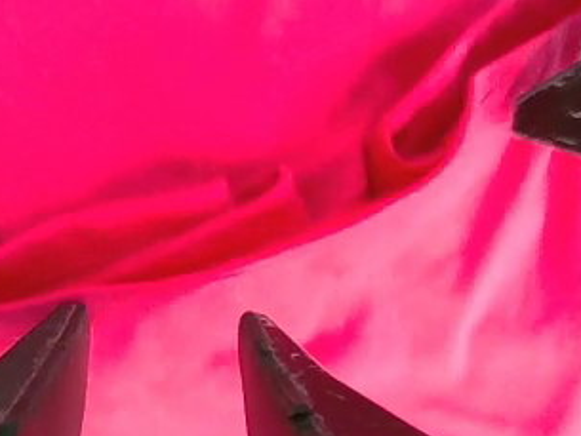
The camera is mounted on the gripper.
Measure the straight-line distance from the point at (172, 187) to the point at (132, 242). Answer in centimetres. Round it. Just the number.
2
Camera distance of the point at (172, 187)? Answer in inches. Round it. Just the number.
7
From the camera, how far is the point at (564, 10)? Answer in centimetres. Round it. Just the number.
24
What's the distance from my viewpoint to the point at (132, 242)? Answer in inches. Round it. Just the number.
7
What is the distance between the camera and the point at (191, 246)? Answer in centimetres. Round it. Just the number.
17
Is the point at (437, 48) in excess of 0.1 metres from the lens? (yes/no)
yes
